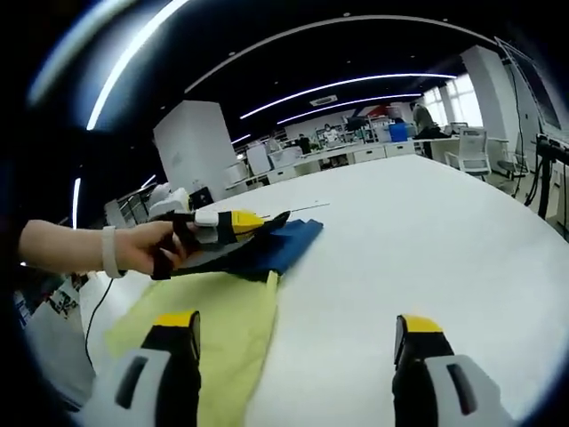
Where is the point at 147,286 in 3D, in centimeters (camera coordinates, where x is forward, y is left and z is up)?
(32.5, 34.9, -14.0)

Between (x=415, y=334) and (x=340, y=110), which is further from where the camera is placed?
(x=340, y=110)

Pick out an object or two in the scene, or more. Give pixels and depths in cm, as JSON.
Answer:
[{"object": "white table", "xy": [427, 258], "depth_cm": 17.4}, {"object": "garment", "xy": [233, 267], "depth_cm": 27.7}]

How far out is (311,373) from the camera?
10.8 cm

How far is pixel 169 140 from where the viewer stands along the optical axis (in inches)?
96.51

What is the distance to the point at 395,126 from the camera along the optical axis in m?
1.924

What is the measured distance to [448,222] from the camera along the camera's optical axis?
211 mm

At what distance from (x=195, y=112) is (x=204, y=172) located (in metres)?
1.133

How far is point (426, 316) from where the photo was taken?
11.5 centimetres

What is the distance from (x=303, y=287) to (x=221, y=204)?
3.340 feet

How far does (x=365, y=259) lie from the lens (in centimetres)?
21.6

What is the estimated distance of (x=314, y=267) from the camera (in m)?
0.238

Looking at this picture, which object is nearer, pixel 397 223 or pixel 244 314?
pixel 244 314

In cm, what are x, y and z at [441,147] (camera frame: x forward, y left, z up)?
(165.5, -182.5, 100.0)

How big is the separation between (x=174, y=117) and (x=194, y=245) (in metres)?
3.354

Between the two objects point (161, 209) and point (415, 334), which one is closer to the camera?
point (415, 334)

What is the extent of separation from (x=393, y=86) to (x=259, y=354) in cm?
690.0

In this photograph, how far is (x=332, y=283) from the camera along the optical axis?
7.80 inches
